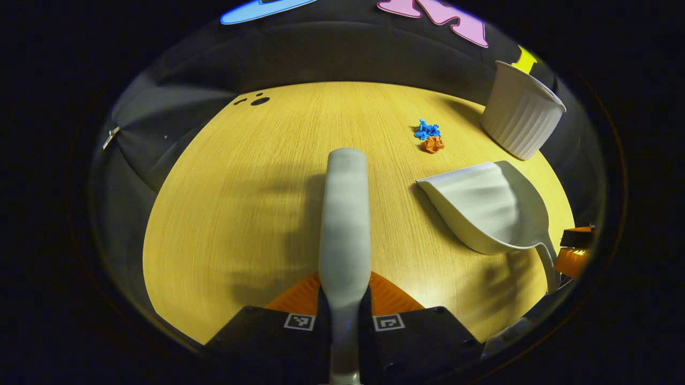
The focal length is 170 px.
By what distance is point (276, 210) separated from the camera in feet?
0.645

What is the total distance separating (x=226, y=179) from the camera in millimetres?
225

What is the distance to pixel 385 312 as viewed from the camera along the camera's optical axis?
76 millimetres

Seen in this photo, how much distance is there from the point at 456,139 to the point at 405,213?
0.780ft

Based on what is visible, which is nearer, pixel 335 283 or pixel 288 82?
pixel 335 283

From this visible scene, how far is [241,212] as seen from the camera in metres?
0.195

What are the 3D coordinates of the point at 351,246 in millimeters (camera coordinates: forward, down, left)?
(113, 39, -7)

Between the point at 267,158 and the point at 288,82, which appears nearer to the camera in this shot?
the point at 267,158

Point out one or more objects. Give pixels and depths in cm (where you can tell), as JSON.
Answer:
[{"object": "bin", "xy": [522, 110]}, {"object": "grey small broom", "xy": [345, 225], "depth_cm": 12.0}]

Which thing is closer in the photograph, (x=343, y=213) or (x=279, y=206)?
(x=343, y=213)

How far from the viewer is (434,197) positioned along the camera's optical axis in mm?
188

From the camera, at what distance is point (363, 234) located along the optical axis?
12.0cm

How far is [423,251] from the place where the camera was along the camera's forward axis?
0.551ft

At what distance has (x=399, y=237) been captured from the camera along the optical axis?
0.178m

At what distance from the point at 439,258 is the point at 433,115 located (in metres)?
0.360

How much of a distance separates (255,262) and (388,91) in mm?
533

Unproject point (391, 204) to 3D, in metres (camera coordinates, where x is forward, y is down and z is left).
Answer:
(0.200, 0.011, -0.060)

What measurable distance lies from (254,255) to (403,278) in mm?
165
